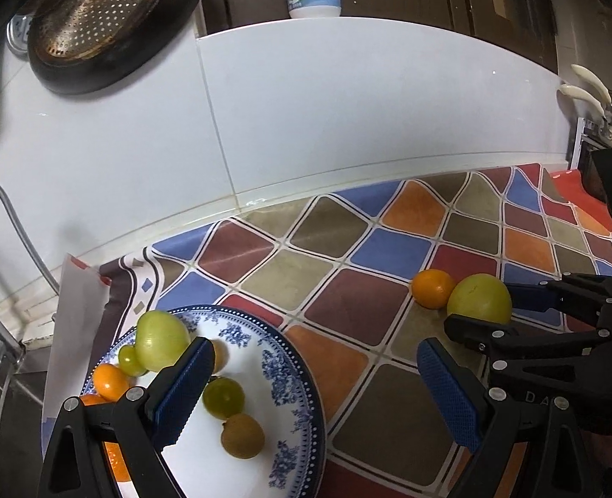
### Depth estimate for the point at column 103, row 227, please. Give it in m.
From where the picture was taken, the point at column 103, row 227 is about 0.259 metres away.

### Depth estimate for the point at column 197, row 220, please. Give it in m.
From where the picture was taken, the point at column 197, row 220 is about 0.285 metres away.

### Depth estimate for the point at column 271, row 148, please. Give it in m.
From where the picture was taken, the point at column 271, row 148 is about 0.267 metres away.

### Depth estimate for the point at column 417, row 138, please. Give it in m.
From where the picture was taken, the point at column 417, row 138 is about 0.291 metres away.

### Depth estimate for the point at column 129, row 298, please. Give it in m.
From where the picture was taken, the point at column 129, row 298 is about 0.262 metres away.

